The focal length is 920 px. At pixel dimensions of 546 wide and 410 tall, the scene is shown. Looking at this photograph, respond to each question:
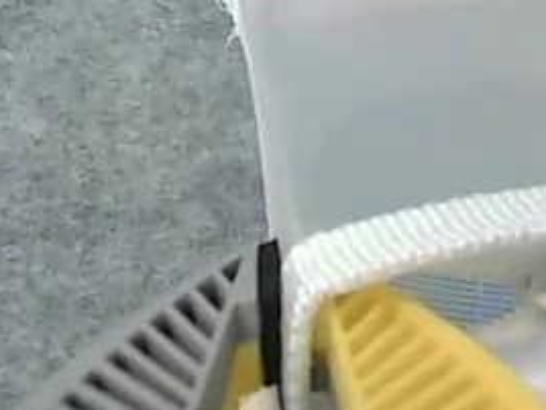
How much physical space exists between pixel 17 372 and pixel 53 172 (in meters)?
0.053

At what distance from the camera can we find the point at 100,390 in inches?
3.95

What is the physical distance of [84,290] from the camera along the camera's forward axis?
0.803ft

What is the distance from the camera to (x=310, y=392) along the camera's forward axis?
0.401ft

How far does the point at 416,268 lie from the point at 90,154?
0.154m

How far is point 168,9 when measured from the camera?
27.7 centimetres

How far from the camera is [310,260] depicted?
122mm

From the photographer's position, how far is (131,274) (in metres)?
0.248

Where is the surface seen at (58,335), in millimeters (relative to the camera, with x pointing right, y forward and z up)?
(-53, 240, -32)

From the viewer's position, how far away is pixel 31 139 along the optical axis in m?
0.257

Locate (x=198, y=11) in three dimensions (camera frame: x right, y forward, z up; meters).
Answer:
(-0.023, 0.278, 0.058)

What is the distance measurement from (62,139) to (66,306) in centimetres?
4.6

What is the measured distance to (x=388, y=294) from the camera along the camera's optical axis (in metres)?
0.118

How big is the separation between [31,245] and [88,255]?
0.015m

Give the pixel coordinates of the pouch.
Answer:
(516,78)
